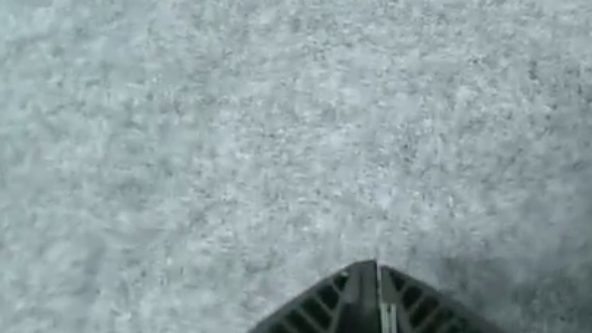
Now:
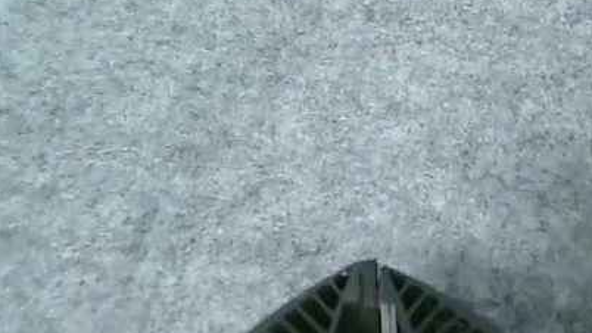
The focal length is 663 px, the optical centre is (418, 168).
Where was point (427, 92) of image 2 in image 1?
[361, 92]
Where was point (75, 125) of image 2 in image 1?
[15, 177]
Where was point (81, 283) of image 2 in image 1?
[37, 332]
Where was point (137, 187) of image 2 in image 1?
[82, 229]
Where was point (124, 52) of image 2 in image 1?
[55, 98]
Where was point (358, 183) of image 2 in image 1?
[302, 193]
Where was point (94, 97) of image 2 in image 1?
[31, 146]
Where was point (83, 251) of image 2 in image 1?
[35, 300]
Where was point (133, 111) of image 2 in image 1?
[69, 154]
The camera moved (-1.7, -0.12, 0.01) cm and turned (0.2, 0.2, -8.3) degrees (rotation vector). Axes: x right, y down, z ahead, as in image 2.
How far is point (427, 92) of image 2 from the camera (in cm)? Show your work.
In image 1: (361, 92)
Lens distortion: small
With the camera's turn undone = (361, 92) rotated by (-0.2, -0.2, 8.3) degrees = (370, 87)
Parallax in x = 370 - 427 = -57 px
Pixels from centre = 370 - 418 = -48 px
Depth = (focal length * move right - pixels from centre * move ahead) / parallax = (663 * (-1.7) - (-48) * 0.01) / (-57) = (-1127.1 - (-0.48)) / (-57) = -1126.62 / (-57) = 19.8 cm
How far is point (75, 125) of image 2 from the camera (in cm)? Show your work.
In image 1: (15, 177)
Lens distortion: small
With the camera's turn undone = (15, 177) rotated by (-0.2, -0.2, 8.3) degrees = (15, 121)
Parallax in x = 15 - 75 = -60 px
Pixels from centre = 15 - 418 = -403 px
Depth = (focal length * move right - pixels from centre * move ahead) / parallax = (663 * (-1.7) - (-403) * 0.01) / (-60) = (-1127.1 - (-4.03)) / (-60) = -1123.07 / (-60) = 18.7 cm
